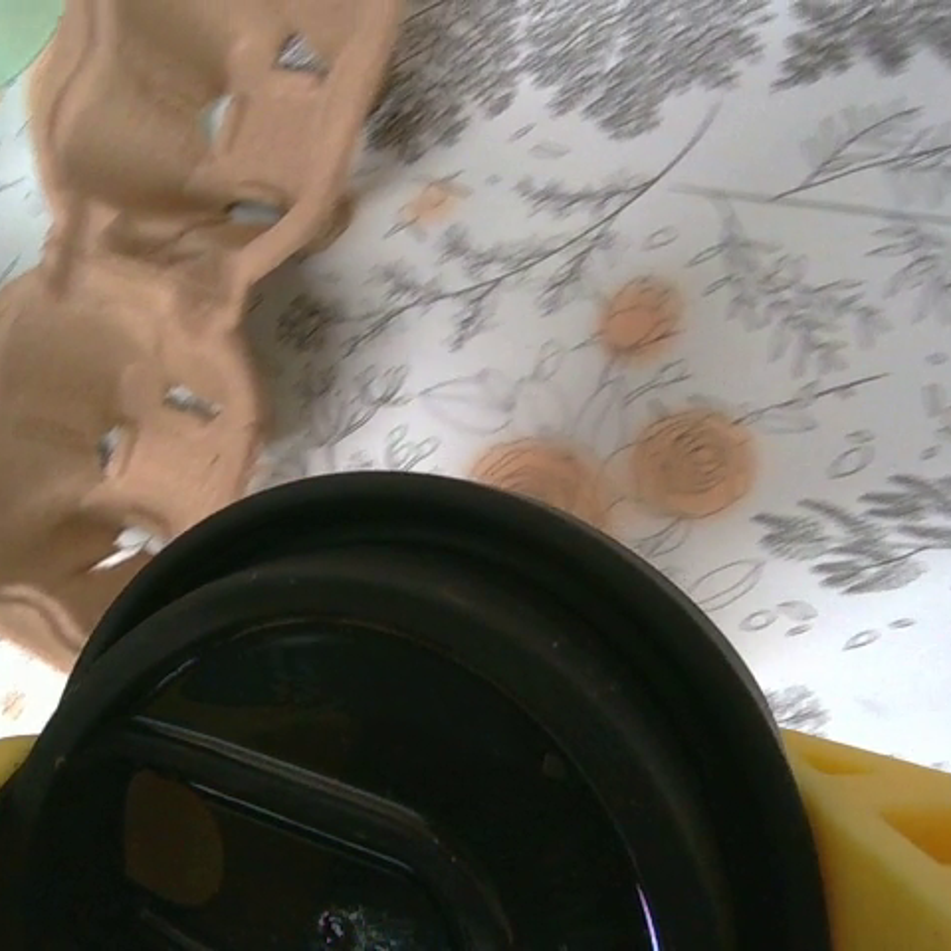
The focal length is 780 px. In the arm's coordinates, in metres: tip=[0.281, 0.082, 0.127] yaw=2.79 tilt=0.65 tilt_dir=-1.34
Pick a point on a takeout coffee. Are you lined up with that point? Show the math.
Takeout coffee: pixel (415, 753)
Where the gripper would land, going straight down: (390, 769)
Gap right in the image ≈ 0.010 m
Gap up in the image ≈ 0.007 m
Image right, in the arm's axes = (cos(yaw), sin(yaw)) = (cos(2.79), sin(2.79)) = (-0.939, 0.344)
Image up, in the arm's axes = (-sin(yaw), cos(yaw)) = (-0.344, -0.939)
Move = gap right × image right + gap up × image up = 0.010 × (-0.939, 0.344) + 0.007 × (-0.344, -0.939) = (-0.012, -0.003) m
Goal = tip + move = (0.281, 0.082) + (-0.012, -0.003) = (0.269, 0.079) m
Distance to move = √((-0.012)² + (-0.003)²) = 0.012 m
Lined up (within 0.02 m)? 0.012 < 0.02, so yes
